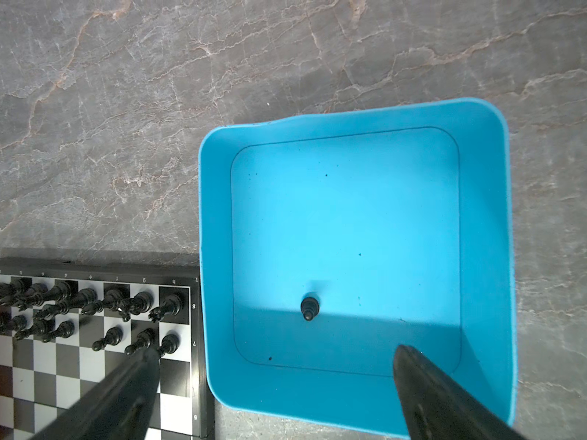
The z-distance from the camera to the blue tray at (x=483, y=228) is 6.5 inches.
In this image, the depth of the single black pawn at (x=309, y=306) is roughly 7.9 inches.
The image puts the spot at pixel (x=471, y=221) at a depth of 7.1 inches.
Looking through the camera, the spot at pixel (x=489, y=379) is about 6.4 inches away.
